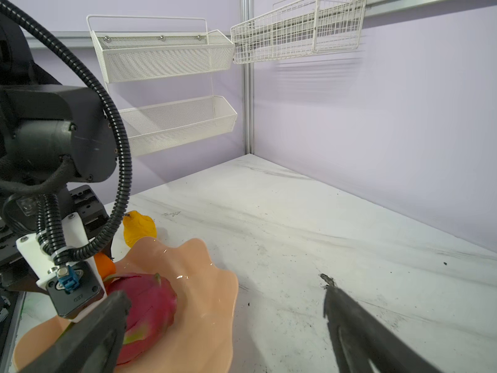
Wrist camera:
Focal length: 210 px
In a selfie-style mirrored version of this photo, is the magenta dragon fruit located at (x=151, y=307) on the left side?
no
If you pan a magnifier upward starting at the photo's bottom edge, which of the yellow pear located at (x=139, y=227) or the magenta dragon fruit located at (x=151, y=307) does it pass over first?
the magenta dragon fruit
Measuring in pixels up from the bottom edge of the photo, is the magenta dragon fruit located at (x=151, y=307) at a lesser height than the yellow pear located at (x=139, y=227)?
yes
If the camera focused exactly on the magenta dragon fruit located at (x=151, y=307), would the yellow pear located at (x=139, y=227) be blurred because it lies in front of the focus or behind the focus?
behind the focus
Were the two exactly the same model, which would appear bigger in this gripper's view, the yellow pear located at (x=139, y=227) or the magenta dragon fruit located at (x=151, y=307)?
the magenta dragon fruit
